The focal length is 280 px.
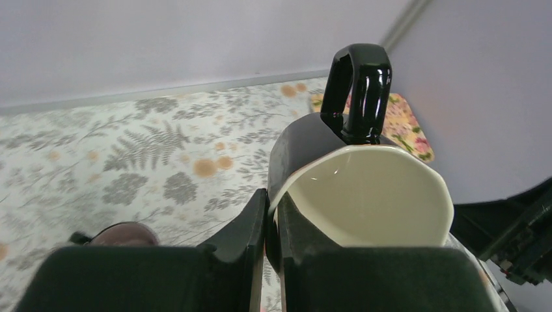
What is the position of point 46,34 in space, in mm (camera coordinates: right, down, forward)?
(-338, -182, 405)

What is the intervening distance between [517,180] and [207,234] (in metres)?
0.63

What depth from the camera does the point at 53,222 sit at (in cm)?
42.3

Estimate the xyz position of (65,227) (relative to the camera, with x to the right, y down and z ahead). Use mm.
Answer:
(-326, 106, 425)

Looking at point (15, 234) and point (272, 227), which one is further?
point (15, 234)

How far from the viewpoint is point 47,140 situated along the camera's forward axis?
47.6 cm

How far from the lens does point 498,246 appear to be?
267mm

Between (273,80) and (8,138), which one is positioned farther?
(273,80)

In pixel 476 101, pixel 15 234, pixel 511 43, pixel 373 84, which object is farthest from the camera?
pixel 476 101

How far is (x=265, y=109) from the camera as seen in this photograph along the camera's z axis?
64.2 cm

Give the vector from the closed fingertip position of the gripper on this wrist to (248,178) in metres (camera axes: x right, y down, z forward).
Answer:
(-0.054, 0.019, 0.401)

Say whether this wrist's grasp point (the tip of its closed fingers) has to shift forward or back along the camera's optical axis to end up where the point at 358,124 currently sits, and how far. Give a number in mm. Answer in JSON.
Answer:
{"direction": "back", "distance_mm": 36}

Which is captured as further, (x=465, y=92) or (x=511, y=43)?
(x=465, y=92)

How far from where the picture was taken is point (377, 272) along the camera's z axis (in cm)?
3.2

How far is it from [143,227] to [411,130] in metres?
0.67

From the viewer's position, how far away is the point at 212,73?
61.6cm

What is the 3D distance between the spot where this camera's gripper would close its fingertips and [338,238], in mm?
44

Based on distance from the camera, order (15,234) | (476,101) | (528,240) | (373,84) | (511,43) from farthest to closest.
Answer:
(476,101) → (511,43) → (15,234) → (528,240) → (373,84)

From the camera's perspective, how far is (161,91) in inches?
23.03

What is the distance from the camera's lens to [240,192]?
533 millimetres

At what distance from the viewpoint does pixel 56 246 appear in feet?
1.35

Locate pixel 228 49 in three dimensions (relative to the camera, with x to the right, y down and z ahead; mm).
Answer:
(-100, -226, 571)

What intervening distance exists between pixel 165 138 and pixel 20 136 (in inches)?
9.04

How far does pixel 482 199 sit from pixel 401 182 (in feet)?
2.19

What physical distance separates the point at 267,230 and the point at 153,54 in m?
0.51

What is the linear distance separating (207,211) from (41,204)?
253mm

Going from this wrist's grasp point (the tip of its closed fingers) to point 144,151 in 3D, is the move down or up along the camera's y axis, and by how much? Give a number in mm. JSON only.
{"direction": "up", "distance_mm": 32}
